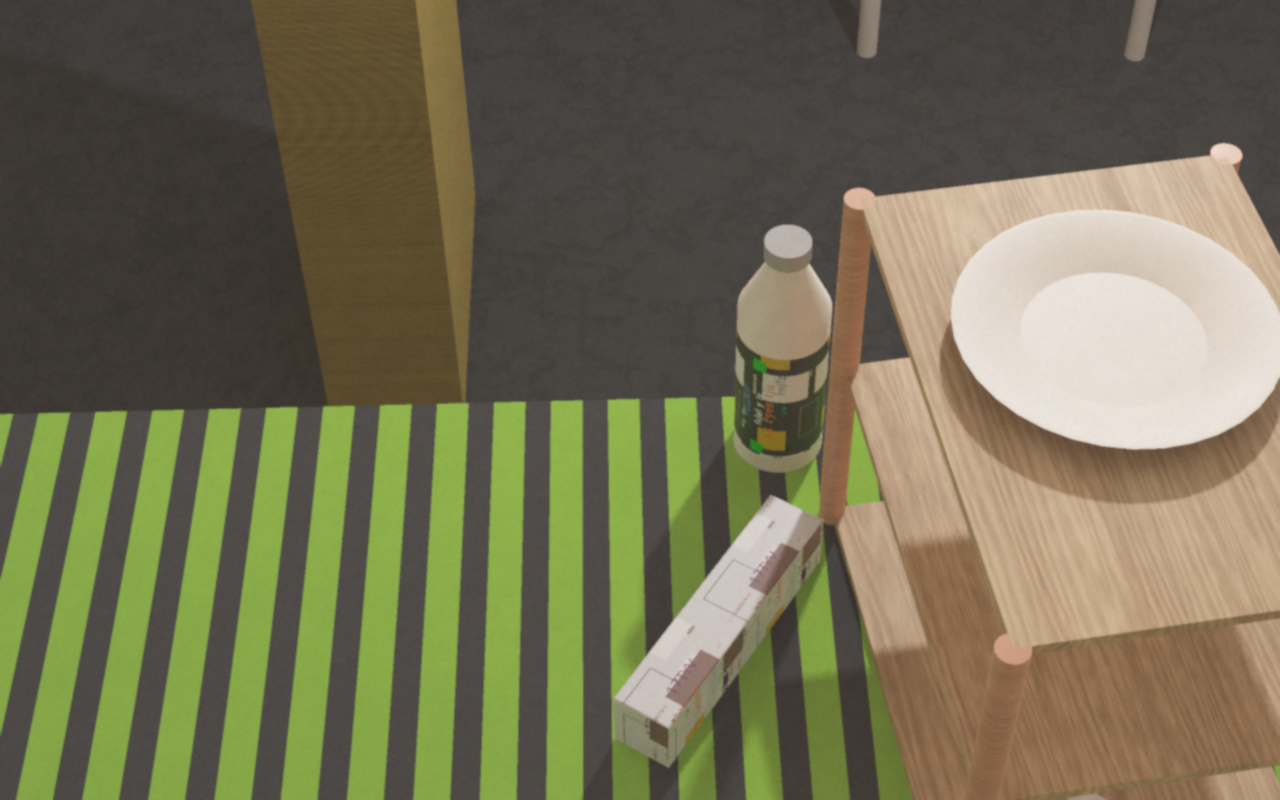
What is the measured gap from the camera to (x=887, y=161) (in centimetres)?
281.8

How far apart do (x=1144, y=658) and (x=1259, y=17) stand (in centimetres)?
208.7

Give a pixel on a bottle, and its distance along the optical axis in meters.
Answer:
[782,356], 1.341 meters

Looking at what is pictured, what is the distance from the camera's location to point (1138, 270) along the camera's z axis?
44.76 inches

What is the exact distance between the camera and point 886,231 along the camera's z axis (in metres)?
1.168

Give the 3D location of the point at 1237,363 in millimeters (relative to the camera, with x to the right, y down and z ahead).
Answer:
(311, -19, 1084)

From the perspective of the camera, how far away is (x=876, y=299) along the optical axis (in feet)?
8.679

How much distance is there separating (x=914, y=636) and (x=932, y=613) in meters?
0.164

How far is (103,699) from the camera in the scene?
1.313 metres

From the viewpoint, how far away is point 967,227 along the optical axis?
3.837 feet

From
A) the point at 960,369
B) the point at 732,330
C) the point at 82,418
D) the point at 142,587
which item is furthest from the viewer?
the point at 732,330

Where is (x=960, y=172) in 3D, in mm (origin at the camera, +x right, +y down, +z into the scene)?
(431, -306, 2801)

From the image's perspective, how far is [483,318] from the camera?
103.65 inches

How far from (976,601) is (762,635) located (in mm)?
198

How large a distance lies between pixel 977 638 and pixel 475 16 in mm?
2052

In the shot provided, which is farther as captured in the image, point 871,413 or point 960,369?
point 871,413

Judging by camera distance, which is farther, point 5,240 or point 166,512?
point 5,240

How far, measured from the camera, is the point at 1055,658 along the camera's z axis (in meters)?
1.145
